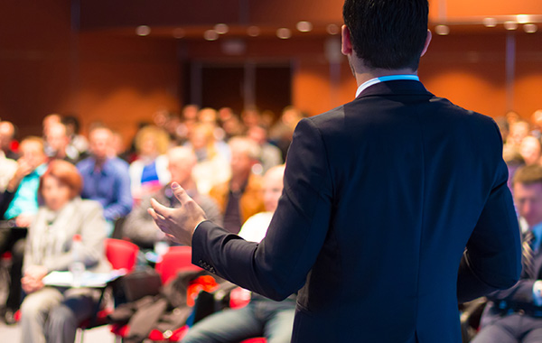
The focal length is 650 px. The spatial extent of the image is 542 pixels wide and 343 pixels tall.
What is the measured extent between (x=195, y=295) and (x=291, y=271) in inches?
107

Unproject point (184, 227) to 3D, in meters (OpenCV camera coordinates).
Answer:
(-0.18, 0.12, 1.35)

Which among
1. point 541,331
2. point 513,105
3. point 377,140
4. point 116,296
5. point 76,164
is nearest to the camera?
point 377,140

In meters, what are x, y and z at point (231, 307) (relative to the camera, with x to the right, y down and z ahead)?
(-0.22, 0.77, 3.67)

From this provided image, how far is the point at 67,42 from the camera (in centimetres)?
1084

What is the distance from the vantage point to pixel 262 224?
3766 millimetres

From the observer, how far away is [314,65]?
13500 millimetres

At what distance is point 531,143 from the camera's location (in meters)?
5.68

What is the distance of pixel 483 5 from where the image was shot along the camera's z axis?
9.76 metres

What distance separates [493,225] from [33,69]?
10.1 metres

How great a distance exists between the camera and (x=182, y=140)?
873 cm

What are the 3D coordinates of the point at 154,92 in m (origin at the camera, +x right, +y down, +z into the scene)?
(-2.36, -1.60, 13.21)

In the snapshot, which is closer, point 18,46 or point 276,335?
point 276,335

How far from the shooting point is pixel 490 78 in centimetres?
1283

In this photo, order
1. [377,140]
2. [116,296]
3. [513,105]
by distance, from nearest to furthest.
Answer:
1. [377,140]
2. [116,296]
3. [513,105]

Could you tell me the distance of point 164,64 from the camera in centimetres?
1349

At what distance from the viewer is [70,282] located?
3906 millimetres

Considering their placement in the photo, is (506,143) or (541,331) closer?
(541,331)

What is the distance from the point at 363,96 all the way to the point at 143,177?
19.6 feet

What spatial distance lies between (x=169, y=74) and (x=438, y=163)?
12817mm

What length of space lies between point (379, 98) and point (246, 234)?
2.57 meters

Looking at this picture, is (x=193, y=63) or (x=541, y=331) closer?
(x=541, y=331)

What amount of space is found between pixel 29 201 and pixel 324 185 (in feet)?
17.0
